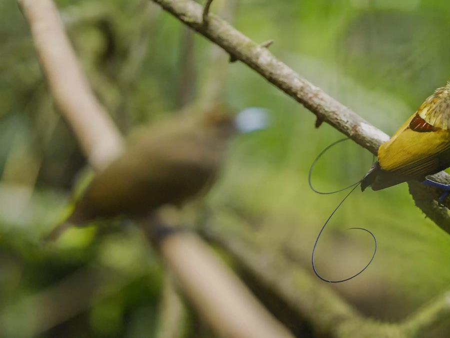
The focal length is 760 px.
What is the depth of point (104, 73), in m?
0.73
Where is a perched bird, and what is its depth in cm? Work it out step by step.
Pixel: (162, 166)
Edge pixels: (47, 239), (259, 108)
Size in the image = √((259 − 47)² + (239 − 108)²) = 249 px
True size ≈ 18.0 cm
Depth = focal length × true size / size in the image = 760 × 18.0 / 249 = 54.9 cm
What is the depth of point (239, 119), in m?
0.60
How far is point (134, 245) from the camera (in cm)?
67.2
